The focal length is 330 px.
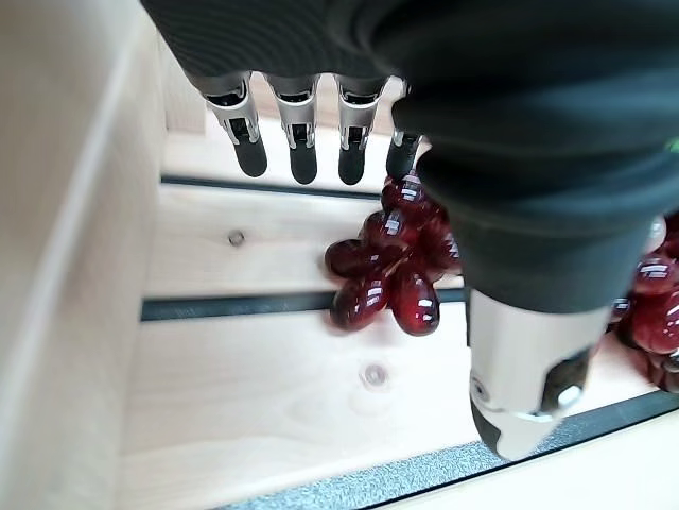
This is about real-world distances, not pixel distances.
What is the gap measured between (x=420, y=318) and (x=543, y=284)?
0.340 feet

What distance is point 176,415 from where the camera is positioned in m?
0.134

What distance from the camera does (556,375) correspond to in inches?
2.79

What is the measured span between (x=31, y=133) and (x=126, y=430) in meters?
0.104

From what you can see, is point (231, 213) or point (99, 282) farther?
point (231, 213)

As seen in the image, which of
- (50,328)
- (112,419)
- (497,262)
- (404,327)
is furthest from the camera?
(404,327)

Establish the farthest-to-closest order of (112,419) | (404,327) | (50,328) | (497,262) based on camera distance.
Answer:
(404,327), (112,419), (50,328), (497,262)

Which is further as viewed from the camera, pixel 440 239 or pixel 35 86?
pixel 440 239

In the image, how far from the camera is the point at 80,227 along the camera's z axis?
10.3 cm

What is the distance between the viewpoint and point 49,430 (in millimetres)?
87

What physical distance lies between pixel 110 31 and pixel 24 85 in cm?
6.6

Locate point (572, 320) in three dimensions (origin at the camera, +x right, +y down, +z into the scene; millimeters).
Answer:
(43, 9, 63)

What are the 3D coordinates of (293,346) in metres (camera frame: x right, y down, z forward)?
(-0.026, 0.036, 0.163)

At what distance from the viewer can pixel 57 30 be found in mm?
88

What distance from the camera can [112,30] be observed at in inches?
4.88

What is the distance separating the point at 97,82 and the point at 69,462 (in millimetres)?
121

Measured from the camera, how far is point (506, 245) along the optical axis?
58 mm

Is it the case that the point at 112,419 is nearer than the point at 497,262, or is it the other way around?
the point at 497,262

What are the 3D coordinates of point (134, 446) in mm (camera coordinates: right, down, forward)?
(-79, 64, 124)

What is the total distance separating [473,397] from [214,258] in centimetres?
14.7

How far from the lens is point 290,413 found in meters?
0.146

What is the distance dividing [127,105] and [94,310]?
0.088m

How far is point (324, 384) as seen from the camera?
157mm
